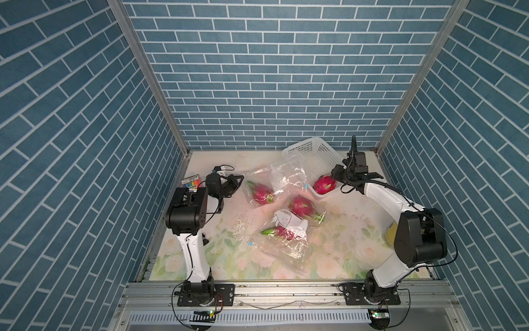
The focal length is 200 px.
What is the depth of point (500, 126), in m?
0.60
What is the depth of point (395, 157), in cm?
112.7
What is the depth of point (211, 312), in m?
0.73
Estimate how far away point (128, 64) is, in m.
0.79
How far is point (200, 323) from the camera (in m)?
0.72
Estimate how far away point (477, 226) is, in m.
0.67
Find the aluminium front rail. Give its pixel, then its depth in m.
(317, 307), 0.734 m
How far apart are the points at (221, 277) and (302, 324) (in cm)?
33.4
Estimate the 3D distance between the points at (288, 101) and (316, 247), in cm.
69.7
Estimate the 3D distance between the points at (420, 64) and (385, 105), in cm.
20.9
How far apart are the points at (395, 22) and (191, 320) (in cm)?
132.5
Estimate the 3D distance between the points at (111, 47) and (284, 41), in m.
0.62
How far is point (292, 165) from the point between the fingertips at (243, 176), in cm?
25.8
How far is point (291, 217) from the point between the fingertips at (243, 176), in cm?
32.8
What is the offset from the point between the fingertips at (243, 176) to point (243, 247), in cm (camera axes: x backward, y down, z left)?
15.5, 29.6, -2.8
